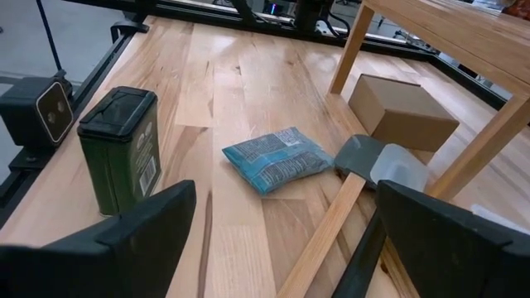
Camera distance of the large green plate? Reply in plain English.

I'd need a view that shows the large green plate, and this one doesn't.

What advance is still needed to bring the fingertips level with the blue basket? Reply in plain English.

No blue basket in view, so I can't say.

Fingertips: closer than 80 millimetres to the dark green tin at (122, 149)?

No

